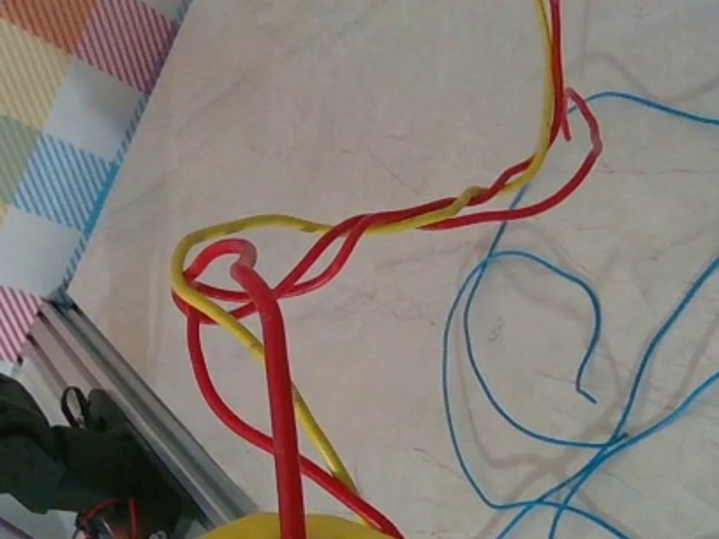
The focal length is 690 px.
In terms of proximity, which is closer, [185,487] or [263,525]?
[263,525]

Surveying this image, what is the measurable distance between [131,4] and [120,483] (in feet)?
1.69

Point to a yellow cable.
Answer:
(548, 64)

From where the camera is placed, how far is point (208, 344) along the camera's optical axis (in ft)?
1.68

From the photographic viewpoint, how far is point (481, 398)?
1.123ft

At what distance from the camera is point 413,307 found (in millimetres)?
390

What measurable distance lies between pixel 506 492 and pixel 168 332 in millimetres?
332

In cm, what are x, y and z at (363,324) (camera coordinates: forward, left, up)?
(41.1, -0.2, -3.3)

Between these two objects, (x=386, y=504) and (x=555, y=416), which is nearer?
(x=555, y=416)

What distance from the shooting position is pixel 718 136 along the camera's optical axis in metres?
0.31

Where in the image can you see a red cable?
(279, 397)

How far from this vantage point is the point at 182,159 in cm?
63.1

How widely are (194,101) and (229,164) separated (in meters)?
0.12

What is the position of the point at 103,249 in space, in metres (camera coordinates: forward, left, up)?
(0.692, 0.264, 0.021)

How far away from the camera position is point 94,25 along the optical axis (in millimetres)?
719

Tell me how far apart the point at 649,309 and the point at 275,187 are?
0.29 metres

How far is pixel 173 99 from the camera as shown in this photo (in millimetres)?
680

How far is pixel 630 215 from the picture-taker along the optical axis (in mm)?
322

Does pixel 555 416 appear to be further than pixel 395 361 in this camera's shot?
No
